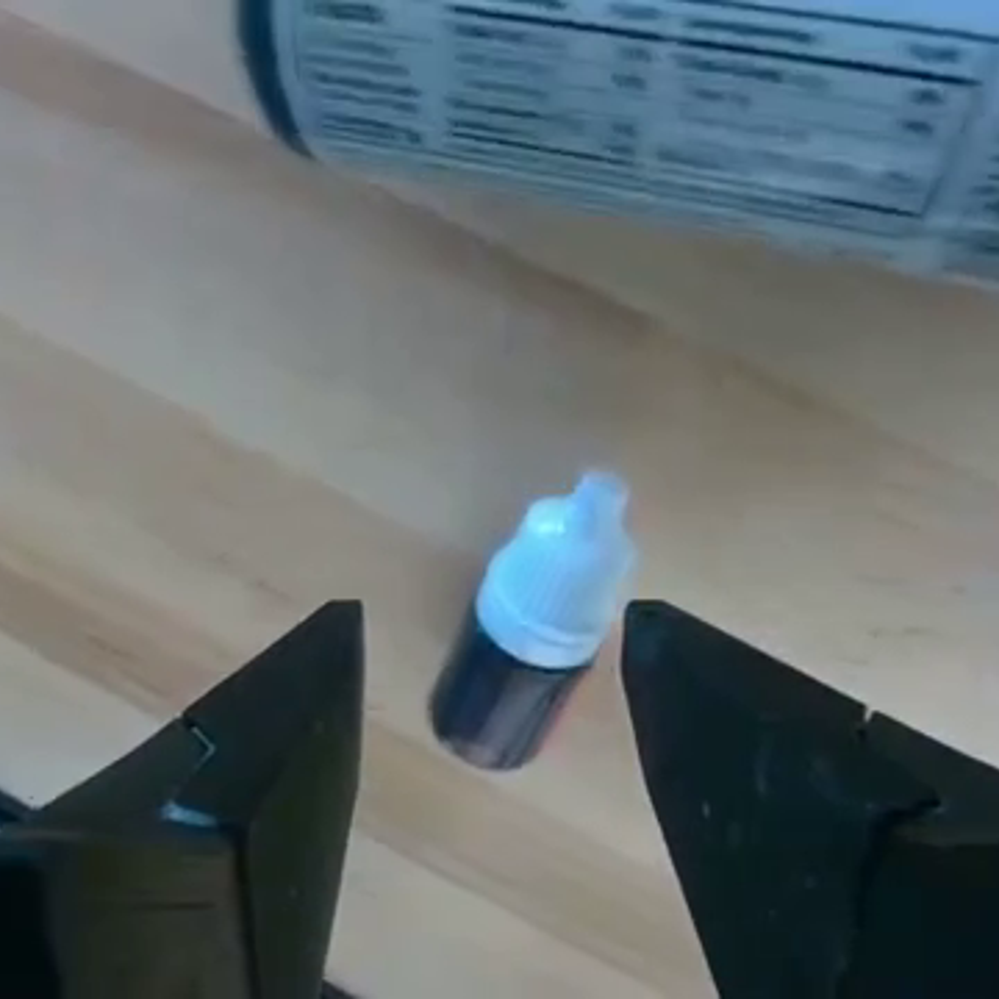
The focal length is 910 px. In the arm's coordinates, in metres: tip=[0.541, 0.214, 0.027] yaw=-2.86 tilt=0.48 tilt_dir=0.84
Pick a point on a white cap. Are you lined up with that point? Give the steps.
White cap: pixel (528, 628)
Spot straight below the gripper: (526, 628)
Error right in the picture ~ 0.000 m
Error up in the picture ~ 0.000 m
Picture right, in the arm's axes = (cos(yaw), sin(yaw)) = (cos(-2.86), sin(-2.86)) = (-0.961, -0.278)
Picture up, in the arm's axes = (-sin(yaw), cos(yaw)) = (0.278, -0.961)
Move = error right * picture right + error up * picture up = 0.000 * (-0.961, -0.278) + 0.000 * (0.278, -0.961) = (0.000, 0.000) m
New position = tip + move = (0.541, 0.214) + (0.000, 0.000) = (0.541, 0.214) m
Distance to move = sqrt(0.000**2 + 0.000**2) = 0.000 m
Lined up (within 0.02 m)? 0.000 < 0.02, so yes
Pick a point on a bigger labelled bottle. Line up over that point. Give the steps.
Bigger labelled bottle: pixel (767, 126)
Spot straight below the gripper: (526, 628)
Error right in the picture ~ 0.017 m
Error up in the picture ~ 0.063 m
Picture right, in the arm's axes = (cos(yaw), sin(yaw)) = (cos(-2.86), sin(-2.86)) = (-0.961, -0.278)
Picture up, in the arm's axes = (-sin(yaw), cos(yaw)) = (0.278, -0.961)
Move = error right * picture right + error up * picture up = 0.017 * (-0.961, -0.278) + 0.063 * (0.278, -0.961) = (0.001, -0.065) m
New position = tip + move = (0.541, 0.214) + (0.001, -0.065) = (0.542, 0.149) m
Distance to move = sqrt(0.001**2 + (-0.065)**2) = 0.065 m
Lined up before moving (within 0.02 m)? 0.065 >= 0.02, so no
